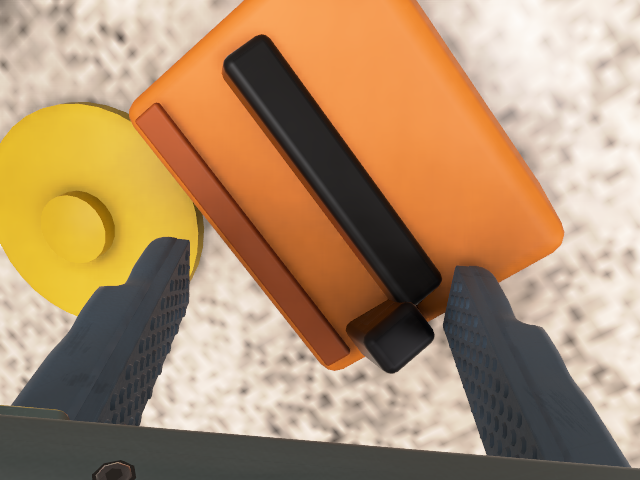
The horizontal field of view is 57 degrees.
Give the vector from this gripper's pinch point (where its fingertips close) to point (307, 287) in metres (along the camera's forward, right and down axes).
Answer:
(0.012, -0.004, 0.002)

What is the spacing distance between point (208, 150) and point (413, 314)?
0.073 metres

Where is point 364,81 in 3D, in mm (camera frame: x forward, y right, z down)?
(152, 11, -41)

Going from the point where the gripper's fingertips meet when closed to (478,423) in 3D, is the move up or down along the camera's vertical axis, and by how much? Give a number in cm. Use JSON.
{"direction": "down", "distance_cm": 2.8}

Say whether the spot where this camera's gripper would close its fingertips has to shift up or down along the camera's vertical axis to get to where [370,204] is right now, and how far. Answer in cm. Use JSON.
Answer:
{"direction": "up", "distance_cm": 2.2}

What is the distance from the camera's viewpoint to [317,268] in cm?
17.2

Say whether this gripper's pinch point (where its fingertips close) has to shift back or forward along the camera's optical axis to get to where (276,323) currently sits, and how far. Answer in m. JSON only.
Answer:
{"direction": "forward", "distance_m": 0.082}

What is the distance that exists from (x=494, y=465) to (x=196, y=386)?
0.687 ft

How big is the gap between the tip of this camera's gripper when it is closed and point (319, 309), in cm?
1.5

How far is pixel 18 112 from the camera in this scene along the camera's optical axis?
238 millimetres

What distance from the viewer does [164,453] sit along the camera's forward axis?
71 millimetres

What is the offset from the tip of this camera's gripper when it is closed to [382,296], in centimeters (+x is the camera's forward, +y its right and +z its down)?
(0.7, 1.8, 0.4)

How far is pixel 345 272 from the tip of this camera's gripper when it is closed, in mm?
11

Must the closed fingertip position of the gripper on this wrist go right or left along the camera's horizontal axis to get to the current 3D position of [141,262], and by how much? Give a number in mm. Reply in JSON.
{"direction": "left", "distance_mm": 43}

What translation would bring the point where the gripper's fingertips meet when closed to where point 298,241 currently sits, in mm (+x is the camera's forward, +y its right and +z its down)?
(7, -6, -12)

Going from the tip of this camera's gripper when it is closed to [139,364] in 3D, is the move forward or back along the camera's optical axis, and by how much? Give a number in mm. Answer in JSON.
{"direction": "back", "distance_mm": 49}

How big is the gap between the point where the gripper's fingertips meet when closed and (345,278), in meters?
0.011

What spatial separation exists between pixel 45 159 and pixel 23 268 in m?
0.053

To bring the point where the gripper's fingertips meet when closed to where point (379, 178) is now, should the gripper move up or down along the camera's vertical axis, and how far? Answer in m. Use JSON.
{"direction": "up", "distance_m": 0.029}

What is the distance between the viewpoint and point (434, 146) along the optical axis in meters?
0.154
